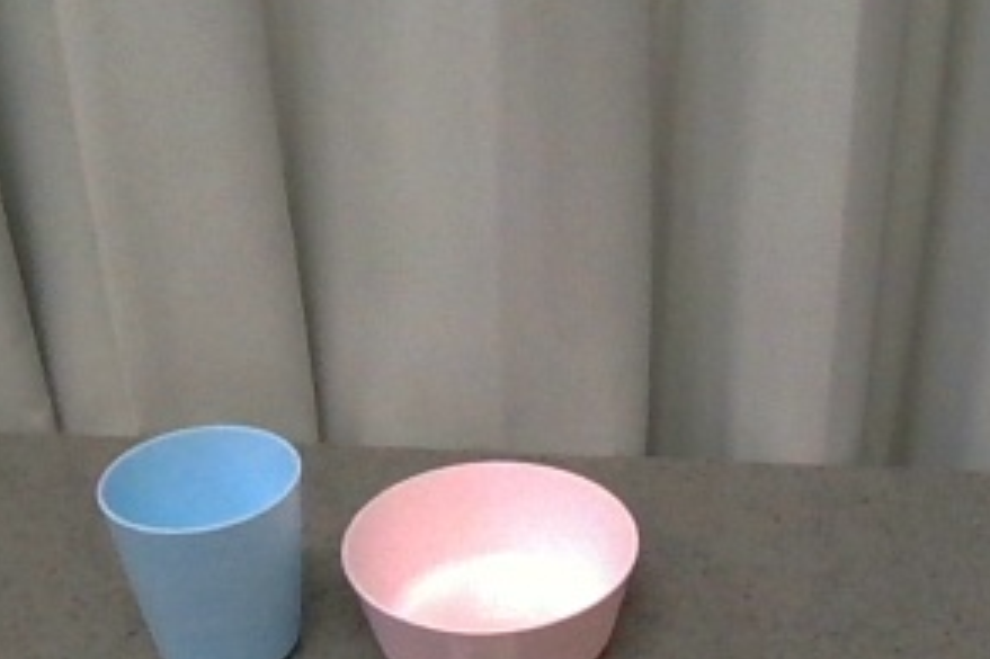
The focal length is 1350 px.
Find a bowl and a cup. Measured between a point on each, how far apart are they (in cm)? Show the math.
Bowl: at (491, 562), depth ≈ 60.7 cm
Cup: at (228, 474), depth ≈ 56.5 cm
Difference in the image plane ≈ 11.5 cm
Depth difference = 60.7 − 56.5 = 4.2 cm
Straight-line distance = √(difference in the image plane² + depth difference²) = √(11.5² + 4.2²) = 12.2 cm
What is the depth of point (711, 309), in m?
0.69
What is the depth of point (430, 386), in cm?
69.8
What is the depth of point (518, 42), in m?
0.58
